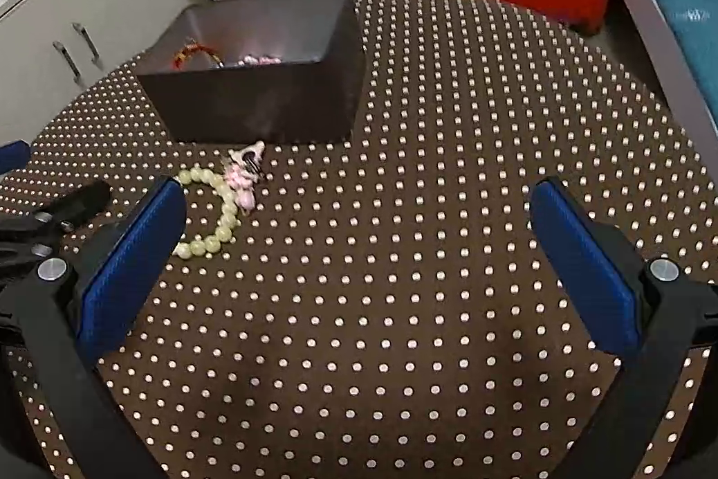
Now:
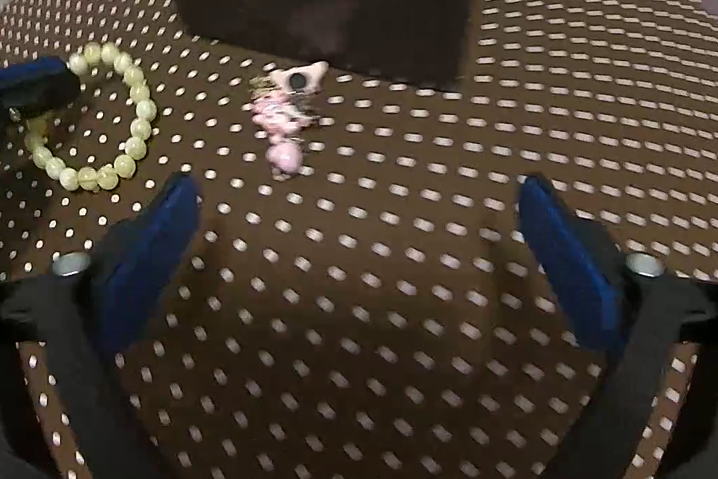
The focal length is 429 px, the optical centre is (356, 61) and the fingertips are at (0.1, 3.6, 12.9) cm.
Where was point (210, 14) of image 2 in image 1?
[188, 126]
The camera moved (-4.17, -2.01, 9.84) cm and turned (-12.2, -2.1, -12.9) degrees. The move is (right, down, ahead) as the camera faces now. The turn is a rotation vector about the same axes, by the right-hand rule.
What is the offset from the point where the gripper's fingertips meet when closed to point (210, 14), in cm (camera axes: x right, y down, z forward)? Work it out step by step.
Match in image 1: (188, 126)
Lens distortion: too large to triangulate
Depth by eye ≈ 19.5 cm
Right of the camera ≈ -6.9 cm
Down from the camera ≈ -2.2 cm
Offset = (right, down, depth) - fingertips = (-6.9, -2.2, 19.5) - (0.1, 3.6, 12.9) = (-7.0, -5.8, 6.6) cm
Would closing now pinch that exact spot? no
